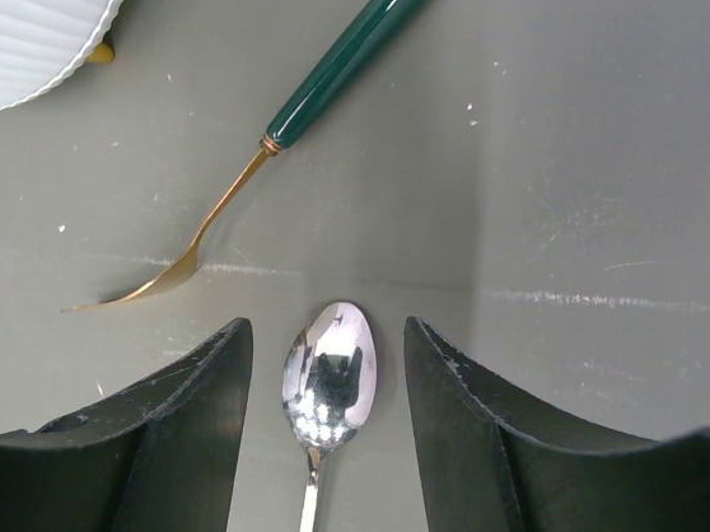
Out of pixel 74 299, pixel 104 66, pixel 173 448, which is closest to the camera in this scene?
pixel 173 448

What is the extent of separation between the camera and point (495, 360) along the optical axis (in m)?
0.176

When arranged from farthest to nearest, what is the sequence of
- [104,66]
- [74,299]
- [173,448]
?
[74,299], [104,66], [173,448]

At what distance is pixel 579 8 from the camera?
149 millimetres

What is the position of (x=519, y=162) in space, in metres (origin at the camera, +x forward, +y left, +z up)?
(0.162, -0.053, 0.033)

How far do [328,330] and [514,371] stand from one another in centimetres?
6.7

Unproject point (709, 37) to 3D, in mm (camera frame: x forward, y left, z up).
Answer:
(144, -102, 66)

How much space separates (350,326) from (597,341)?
0.083 metres

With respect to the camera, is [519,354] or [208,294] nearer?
[519,354]

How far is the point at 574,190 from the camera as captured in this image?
6.29 inches

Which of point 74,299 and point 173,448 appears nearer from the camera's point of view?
point 173,448

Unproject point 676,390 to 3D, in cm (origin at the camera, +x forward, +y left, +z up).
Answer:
(16.5, -10.5, -4.1)

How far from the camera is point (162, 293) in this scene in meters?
0.200

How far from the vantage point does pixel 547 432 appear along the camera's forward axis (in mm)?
72

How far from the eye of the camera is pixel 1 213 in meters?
0.209

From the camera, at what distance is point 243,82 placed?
6.90 inches

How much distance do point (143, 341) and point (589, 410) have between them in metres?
0.173

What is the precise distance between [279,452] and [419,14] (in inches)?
6.70

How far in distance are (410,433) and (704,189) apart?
126 mm

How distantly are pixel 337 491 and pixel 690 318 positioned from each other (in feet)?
0.463

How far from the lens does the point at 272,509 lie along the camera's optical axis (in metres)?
0.208

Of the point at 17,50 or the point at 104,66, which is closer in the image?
the point at 17,50

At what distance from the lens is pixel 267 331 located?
7.58 inches
